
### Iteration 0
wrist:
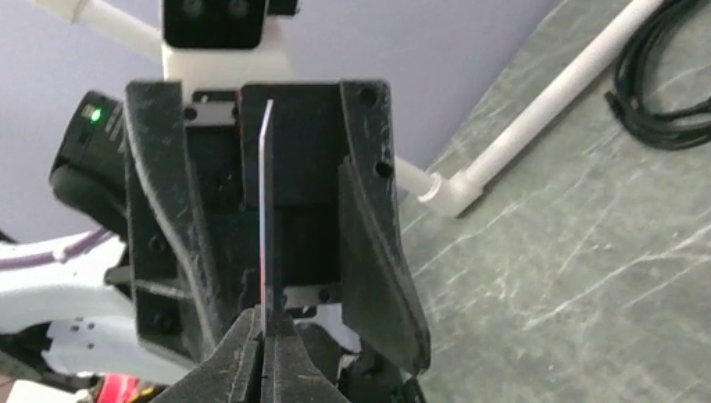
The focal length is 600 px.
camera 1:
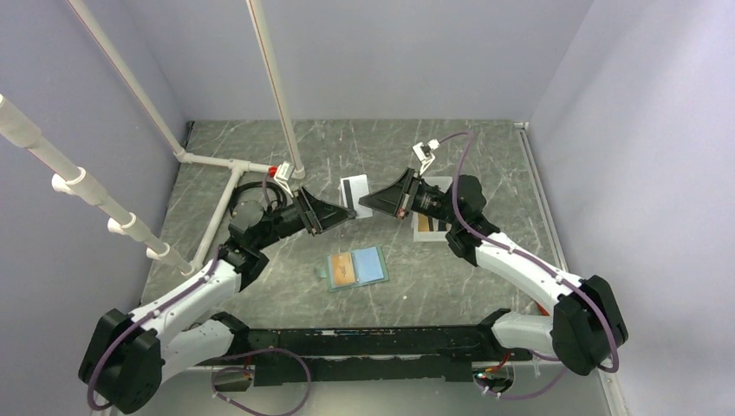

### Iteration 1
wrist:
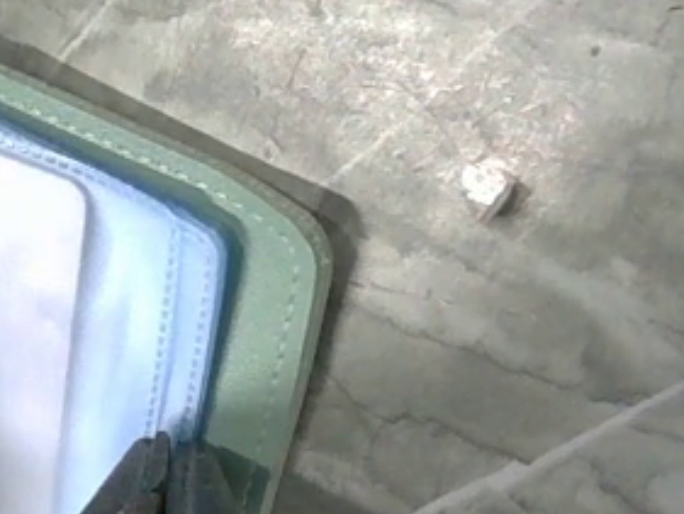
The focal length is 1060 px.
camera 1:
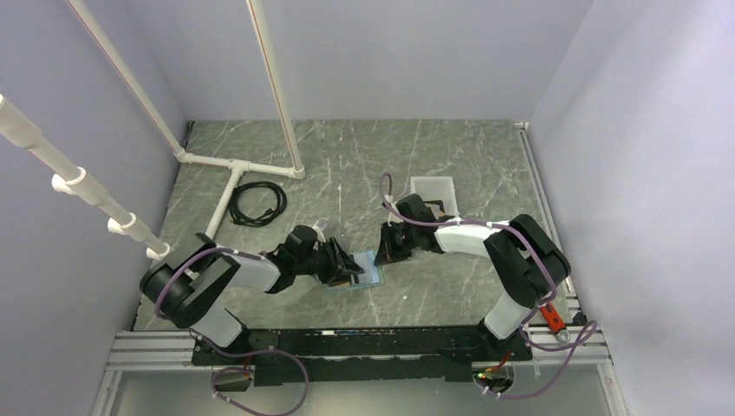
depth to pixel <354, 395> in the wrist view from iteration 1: 13 centimeters
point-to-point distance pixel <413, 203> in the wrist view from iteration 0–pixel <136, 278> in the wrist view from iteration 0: 57 centimeters
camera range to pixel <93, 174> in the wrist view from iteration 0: 29 centimeters
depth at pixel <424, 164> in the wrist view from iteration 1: 12 centimeters
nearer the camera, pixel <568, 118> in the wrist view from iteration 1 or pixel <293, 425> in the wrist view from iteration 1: pixel <568, 118> in the wrist view from iteration 1
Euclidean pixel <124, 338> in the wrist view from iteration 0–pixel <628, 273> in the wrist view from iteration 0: 40 centimeters
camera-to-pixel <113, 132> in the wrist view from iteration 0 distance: 30 centimeters
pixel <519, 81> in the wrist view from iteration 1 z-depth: 11 centimeters
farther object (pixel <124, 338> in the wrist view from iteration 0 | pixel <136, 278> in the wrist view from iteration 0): pixel <124, 338> in the wrist view from iteration 0
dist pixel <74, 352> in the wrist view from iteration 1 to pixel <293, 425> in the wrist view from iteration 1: 3 centimeters
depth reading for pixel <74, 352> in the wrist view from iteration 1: 15 centimeters
